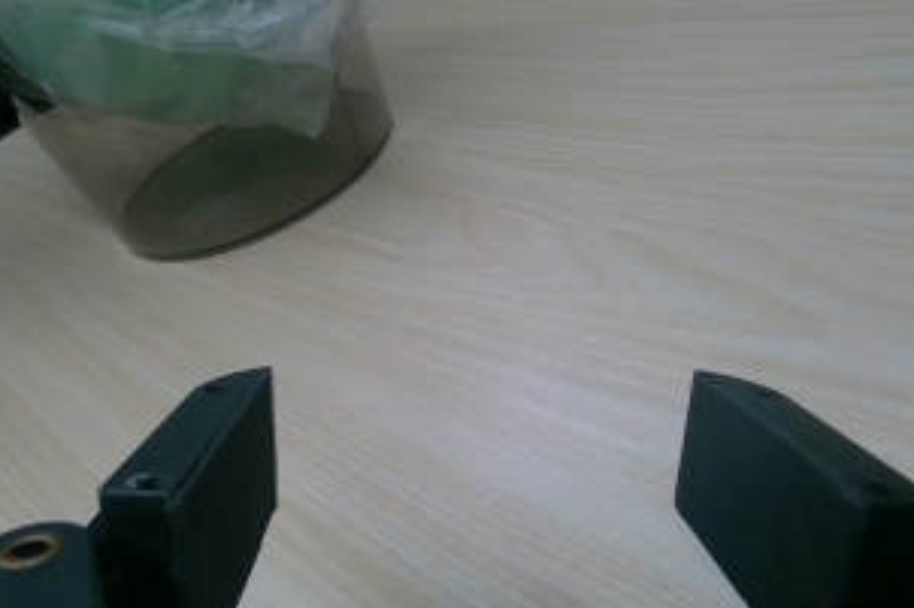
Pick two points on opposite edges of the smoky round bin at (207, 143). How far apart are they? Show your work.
Physical size: about 13.8 cm
Opposite edges: (24, 129), (381, 144)
Apparent size = sqrt((381 - 24)^2 + (144 - 129)^2) = 357 px
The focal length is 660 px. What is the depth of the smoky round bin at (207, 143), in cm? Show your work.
Distance = focal length * physical size / apparent size = 660 * 13.8 / 357 = 25.5 cm
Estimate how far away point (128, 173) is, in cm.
24.8
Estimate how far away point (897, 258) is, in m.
0.161
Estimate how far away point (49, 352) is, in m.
0.259
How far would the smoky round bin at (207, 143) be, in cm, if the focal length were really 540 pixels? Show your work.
Distance = focal length * physical size / apparent size = 540 * 13.8 / 357 = 20.9 cm
